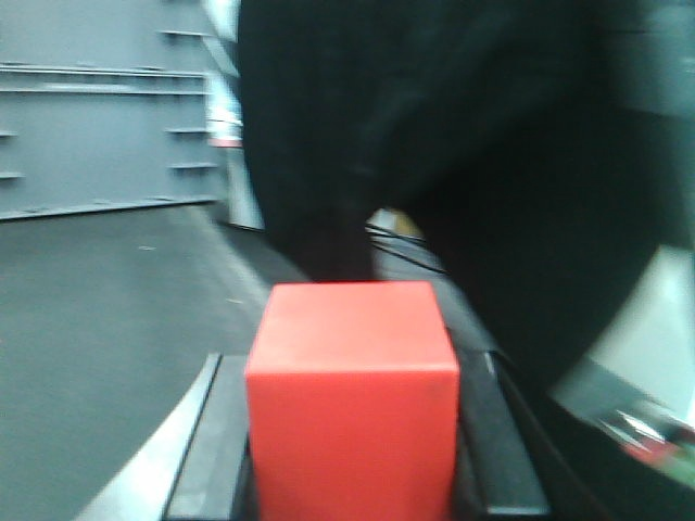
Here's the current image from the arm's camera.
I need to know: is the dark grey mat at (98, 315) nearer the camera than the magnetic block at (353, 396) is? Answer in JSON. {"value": false}
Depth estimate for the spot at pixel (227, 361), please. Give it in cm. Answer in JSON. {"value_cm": 10.2}
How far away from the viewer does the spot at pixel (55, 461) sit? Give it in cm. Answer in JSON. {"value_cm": 41.8}
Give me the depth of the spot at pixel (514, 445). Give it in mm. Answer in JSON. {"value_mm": 86}
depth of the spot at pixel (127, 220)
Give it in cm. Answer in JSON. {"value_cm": 100.5}
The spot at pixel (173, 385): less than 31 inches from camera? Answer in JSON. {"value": true}
